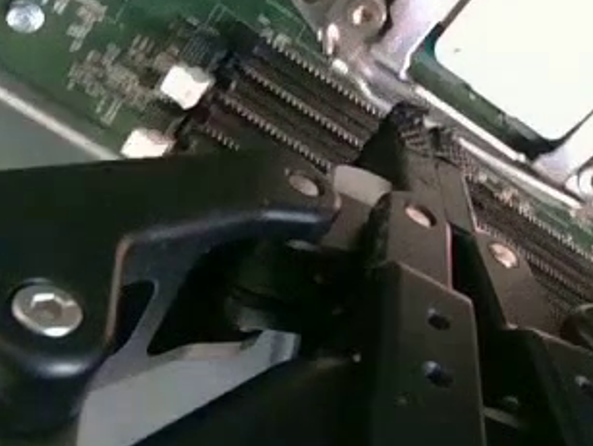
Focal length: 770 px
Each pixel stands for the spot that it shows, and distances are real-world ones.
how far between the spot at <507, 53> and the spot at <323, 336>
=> Best guess: 8.7 centimeters.
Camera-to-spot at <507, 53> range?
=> I'd say 16.4 centimeters.
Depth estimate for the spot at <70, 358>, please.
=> That's 7.0 centimeters.
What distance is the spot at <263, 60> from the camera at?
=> Roughly 18.0 centimeters.
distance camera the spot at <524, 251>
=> The camera is 20.3 centimeters from the spot at <524, 251>.
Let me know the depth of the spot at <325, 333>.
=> It's roughly 11.2 centimeters from the lens.
